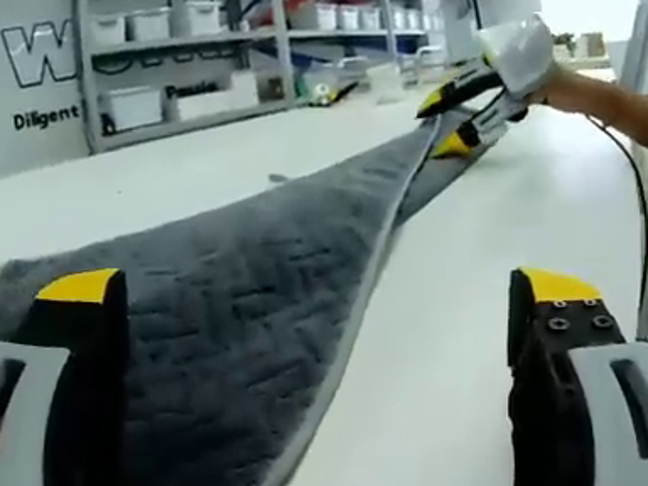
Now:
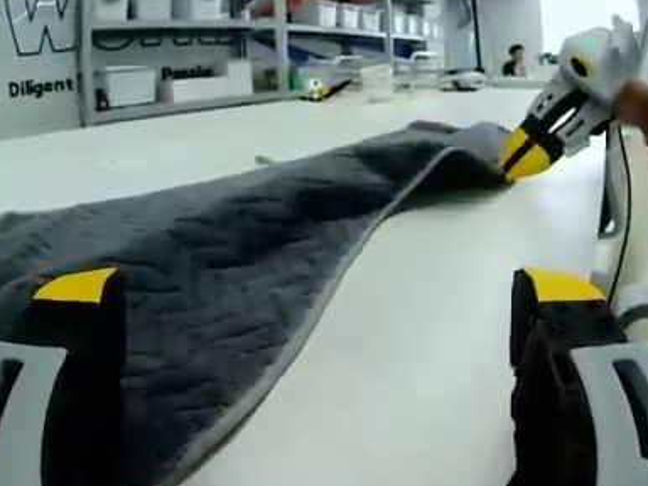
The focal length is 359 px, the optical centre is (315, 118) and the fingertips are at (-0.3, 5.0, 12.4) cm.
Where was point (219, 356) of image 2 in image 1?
[254, 404]
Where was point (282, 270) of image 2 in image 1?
[304, 299]
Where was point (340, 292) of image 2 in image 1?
[368, 316]
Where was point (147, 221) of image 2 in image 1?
[159, 259]
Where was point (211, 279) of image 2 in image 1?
[231, 316]
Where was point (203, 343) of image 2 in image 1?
[233, 391]
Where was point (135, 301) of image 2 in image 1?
[153, 351]
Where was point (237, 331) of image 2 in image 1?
[266, 373]
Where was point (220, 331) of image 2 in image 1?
[249, 375]
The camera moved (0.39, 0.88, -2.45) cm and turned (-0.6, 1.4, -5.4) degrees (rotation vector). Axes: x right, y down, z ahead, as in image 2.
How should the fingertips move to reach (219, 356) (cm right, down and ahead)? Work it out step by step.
Match in image 1: (254, 404)
Lens distortion: too large to triangulate
Depth by eye ~ 12.5 cm
Right of the camera ~ -4.1 cm
Down from the camera ~ 10.2 cm
From the fingertips = (right, down, depth) - fingertips = (-4.1, 10.2, 12.5) - (-0.3, 5.0, 12.4) = (-3.8, 5.2, 0.1) cm
Would closing now pinch that exact spot? no
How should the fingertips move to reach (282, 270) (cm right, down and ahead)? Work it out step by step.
Match in image 1: (304, 299)
Lens distortion: too large to triangulate
Depth by eye ~ 19.5 cm
Right of the camera ~ -1.9 cm
Down from the camera ~ 8.9 cm
From the fingertips = (right, down, depth) - fingertips = (-1.9, 8.9, 19.5) - (-0.3, 5.0, 12.4) = (-1.6, 3.9, 7.1) cm
Would closing now pinch that exact spot? no
